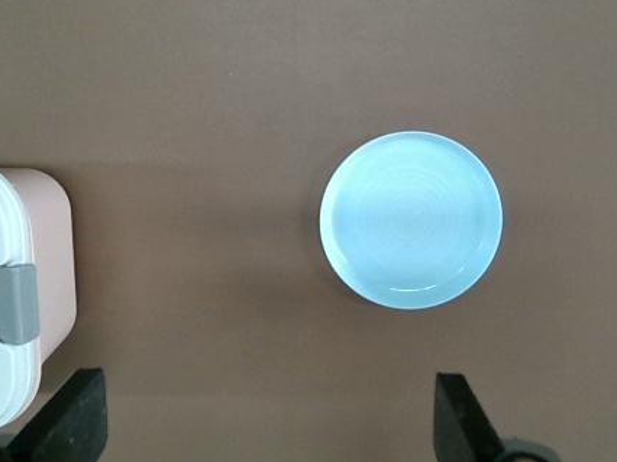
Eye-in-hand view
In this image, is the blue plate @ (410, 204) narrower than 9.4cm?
No

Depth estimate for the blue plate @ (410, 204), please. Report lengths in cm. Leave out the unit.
58.3

